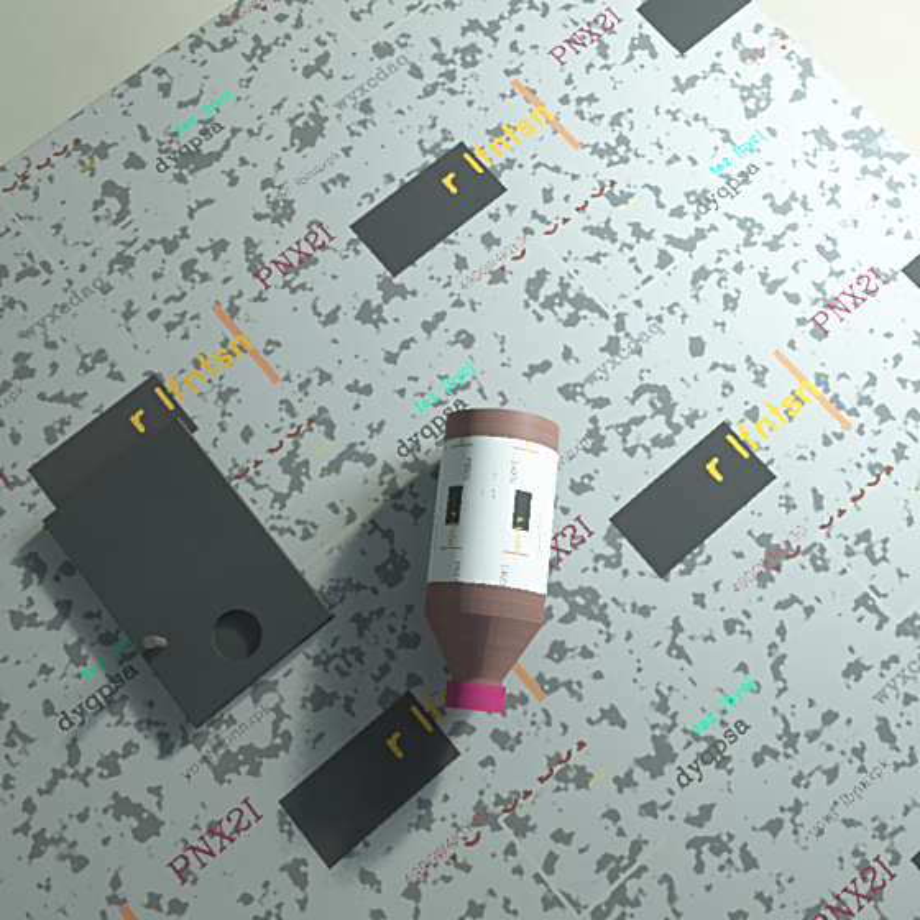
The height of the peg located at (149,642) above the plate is 1.9 centimeters.
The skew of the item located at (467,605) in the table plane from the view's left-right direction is 84 degrees.
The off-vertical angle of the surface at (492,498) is 86 degrees.
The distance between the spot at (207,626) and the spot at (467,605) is 14.7 centimeters.
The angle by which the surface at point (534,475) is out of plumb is 52 degrees.
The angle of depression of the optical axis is 77 degrees.
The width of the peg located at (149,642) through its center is 0.6 centimeters.
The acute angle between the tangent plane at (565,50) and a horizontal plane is 0 degrees.
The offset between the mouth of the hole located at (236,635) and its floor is 0.6 centimeters.
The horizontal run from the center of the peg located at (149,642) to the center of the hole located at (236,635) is 4.0 centimeters.
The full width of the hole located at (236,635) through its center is 2.7 centimeters.
